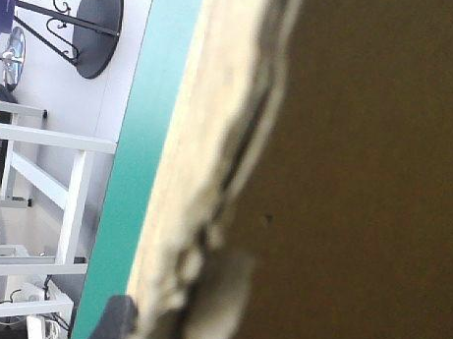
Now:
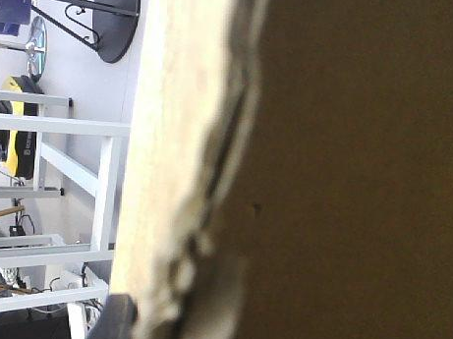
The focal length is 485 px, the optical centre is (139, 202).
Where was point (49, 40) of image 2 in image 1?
[27, 51]
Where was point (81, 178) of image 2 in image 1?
[50, 190]
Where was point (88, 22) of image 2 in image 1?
[69, 36]
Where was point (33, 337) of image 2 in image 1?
out of view
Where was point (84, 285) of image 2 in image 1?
[46, 298]
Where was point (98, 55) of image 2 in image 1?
[76, 70]
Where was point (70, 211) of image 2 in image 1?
[36, 223]
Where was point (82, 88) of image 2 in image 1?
[57, 101]
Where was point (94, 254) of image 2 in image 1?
[59, 267]
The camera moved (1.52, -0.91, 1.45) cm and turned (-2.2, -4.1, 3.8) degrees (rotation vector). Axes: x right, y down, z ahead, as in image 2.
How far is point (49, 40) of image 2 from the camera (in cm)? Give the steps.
Same point in image 1: (27, 51)
Lens distortion: small
Corrected for the turn = (27, 51) rotated by (2.2, 4.1, -3.8) degrees = (52, 39)
Disparity in x = 52 - 49 = 3 px, too small to triangulate
Estimated depth ≈ 330.9 cm
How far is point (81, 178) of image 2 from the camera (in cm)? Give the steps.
Same point in image 1: (50, 190)
Lens distortion: small
Corrected for the turn = (50, 190) rotated by (2.2, 4.1, -3.8) degrees = (84, 176)
Disparity in x = 84 - 81 = 3 px, too small to triangulate
Estimated depth ≈ 251.2 cm
